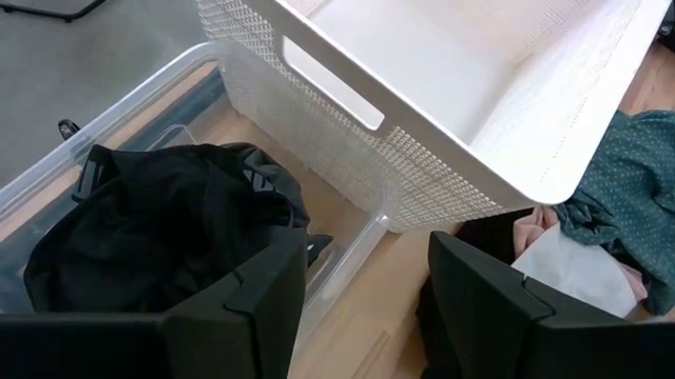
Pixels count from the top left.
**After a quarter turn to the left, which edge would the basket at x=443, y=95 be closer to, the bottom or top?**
Top.

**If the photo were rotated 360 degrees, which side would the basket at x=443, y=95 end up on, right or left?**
Right.

